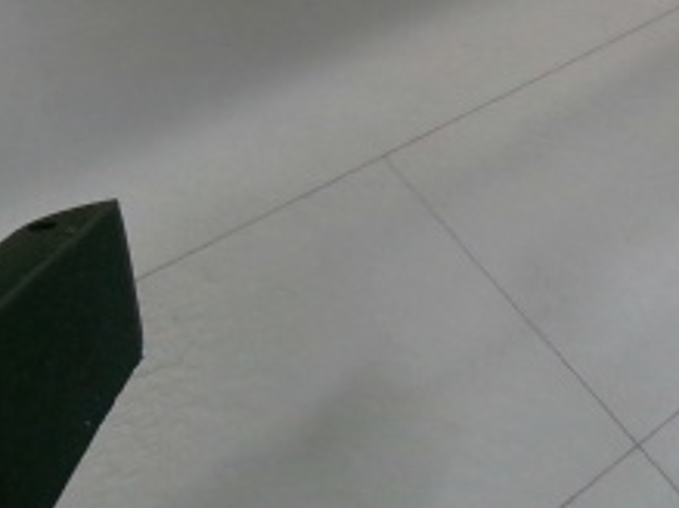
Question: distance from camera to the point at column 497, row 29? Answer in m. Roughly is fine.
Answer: 0.20m.

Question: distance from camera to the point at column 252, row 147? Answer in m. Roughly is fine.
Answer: 0.18m.

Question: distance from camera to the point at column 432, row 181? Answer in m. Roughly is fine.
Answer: 0.17m.

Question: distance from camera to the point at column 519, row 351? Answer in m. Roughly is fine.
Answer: 0.14m.

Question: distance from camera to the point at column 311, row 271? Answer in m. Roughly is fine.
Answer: 0.15m.

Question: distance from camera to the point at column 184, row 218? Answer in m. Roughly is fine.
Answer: 0.16m.

